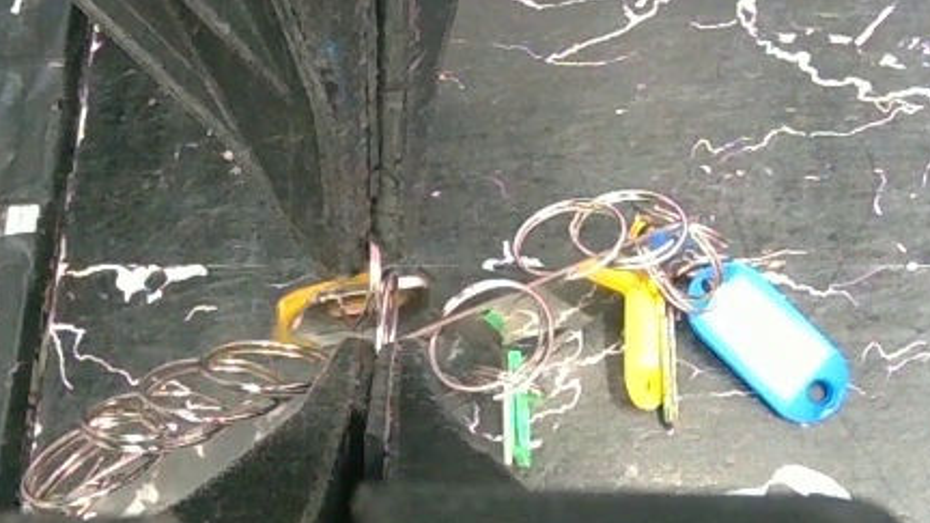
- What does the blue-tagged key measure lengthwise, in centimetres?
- Estimated 4.8 cm.
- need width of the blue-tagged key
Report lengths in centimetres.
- Close to 2.1 cm.
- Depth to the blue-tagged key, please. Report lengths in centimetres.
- It's about 23.3 cm away.
